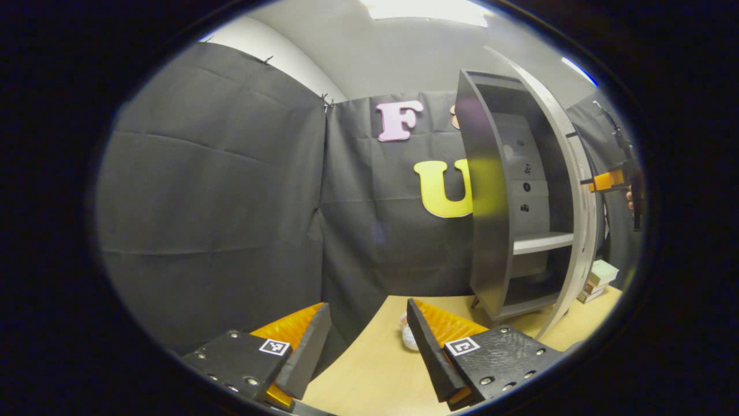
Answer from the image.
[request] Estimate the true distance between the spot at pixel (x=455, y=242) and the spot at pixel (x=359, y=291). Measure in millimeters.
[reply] About 604 mm.
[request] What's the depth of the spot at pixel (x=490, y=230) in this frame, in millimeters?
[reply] Somewhere near 472 mm.
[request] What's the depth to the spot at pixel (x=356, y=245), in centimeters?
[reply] Around 97.2 cm.
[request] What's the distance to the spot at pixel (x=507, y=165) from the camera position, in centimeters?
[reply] About 34.3 cm from the camera.
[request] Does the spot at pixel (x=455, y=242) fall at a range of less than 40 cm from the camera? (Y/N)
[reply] N
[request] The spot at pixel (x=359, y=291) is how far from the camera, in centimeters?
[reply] 96.2 cm.
